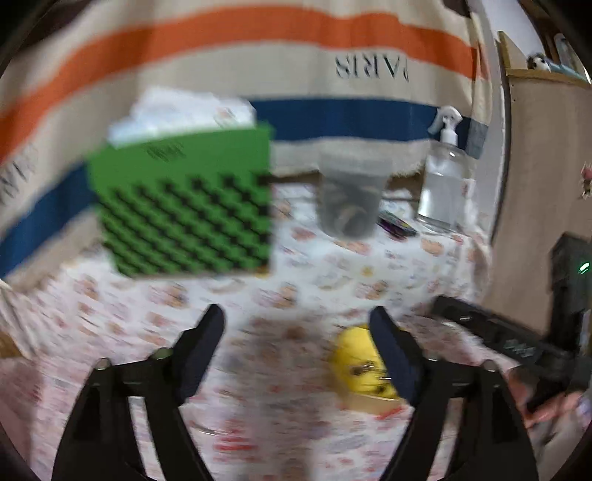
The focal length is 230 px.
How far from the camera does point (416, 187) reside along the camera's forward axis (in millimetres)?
379

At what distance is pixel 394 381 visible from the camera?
0.076 m

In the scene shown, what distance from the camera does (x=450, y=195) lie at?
306 mm

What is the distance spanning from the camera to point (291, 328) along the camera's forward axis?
29.4cm

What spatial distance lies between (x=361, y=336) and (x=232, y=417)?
18.8 cm

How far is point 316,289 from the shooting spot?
10.70 inches

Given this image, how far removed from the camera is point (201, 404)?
0.198 m

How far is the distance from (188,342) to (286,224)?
0.796 ft

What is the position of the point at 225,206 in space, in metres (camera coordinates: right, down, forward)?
(-0.057, -0.033, 0.180)

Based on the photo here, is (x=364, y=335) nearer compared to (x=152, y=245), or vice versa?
(x=152, y=245)

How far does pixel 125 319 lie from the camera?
230 mm

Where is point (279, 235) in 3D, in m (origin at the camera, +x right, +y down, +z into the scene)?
(-0.018, -0.014, 0.279)

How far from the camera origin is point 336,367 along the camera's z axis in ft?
0.756

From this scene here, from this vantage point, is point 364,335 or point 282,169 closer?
point 364,335

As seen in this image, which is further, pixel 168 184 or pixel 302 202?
pixel 302 202

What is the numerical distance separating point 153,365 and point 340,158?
24.6cm

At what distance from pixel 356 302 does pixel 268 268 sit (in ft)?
0.454

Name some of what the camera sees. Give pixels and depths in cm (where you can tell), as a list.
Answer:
- translucent plastic cup (350, 200): 25.6 cm
- clear pump bottle (442, 189)
- green checkered box (185, 207): 17.2 cm
